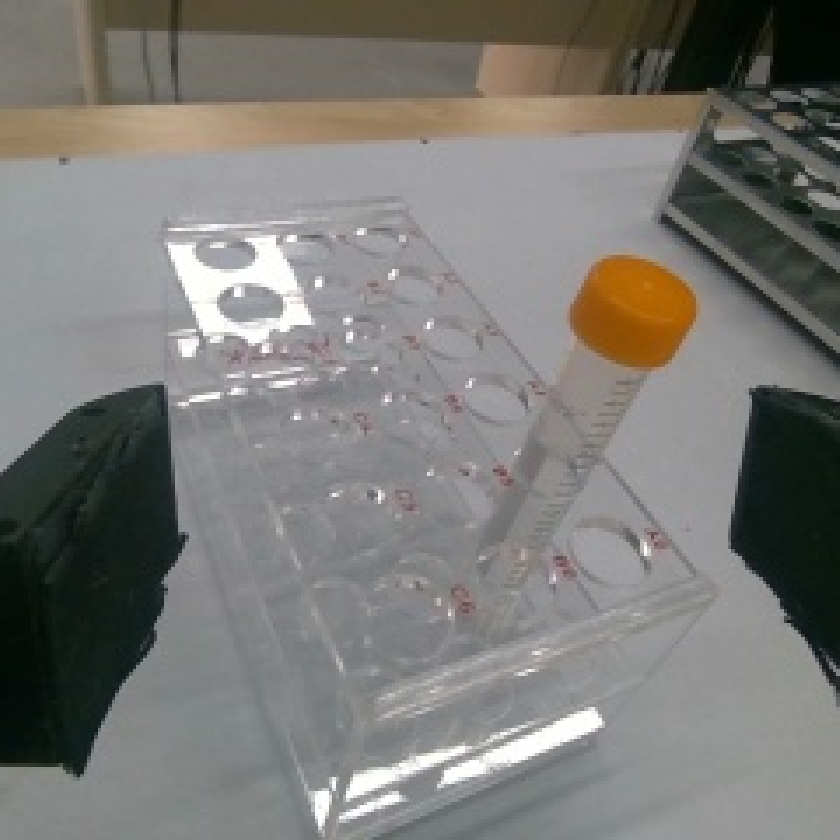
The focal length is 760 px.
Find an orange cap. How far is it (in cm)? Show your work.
Pixel: (631, 313)
Edge pixels: (585, 288), (685, 338)
Size in the image = √((685 - 585)² + (338 - 288)²) = 112 px
Physical size ≈ 2.0 cm
Distance from the camera = focal length × physical size / size in the image = 760 × 2.0 / 112 = 13.6 cm
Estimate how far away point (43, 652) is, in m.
0.065
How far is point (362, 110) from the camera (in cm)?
50.7
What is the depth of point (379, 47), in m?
2.418
